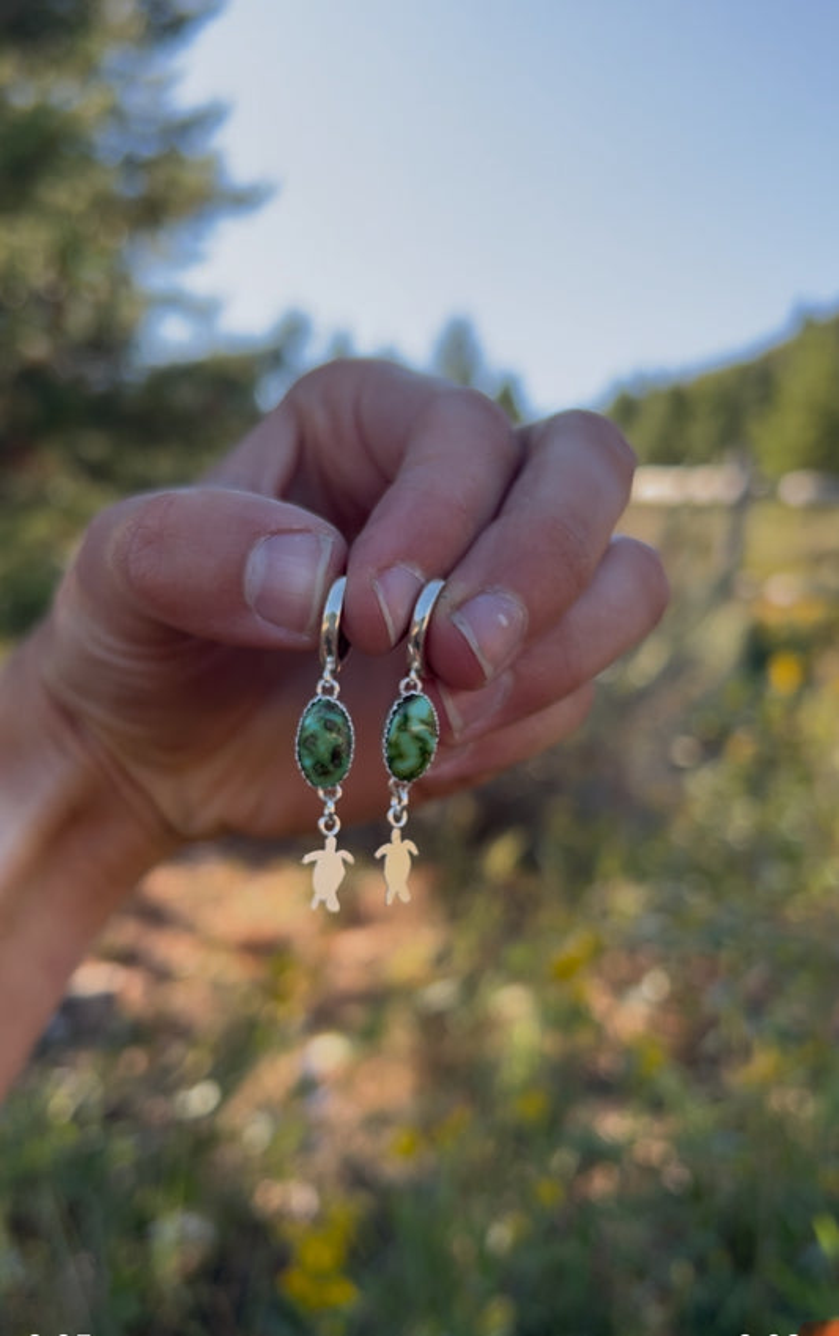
Work out how far the silver earring seen at x=326, y=752 is from the camera's viewpoint. No need to be exact.
Approx. 8 inches
size check: the silver earring seen at x=326, y=752 or the huggie hoop seen at x=422, y=627, which wins?
The silver earring
Depth estimate for the huggie hoop seen at x=422, y=627, please. No need to be exact.
Approx. 9 inches
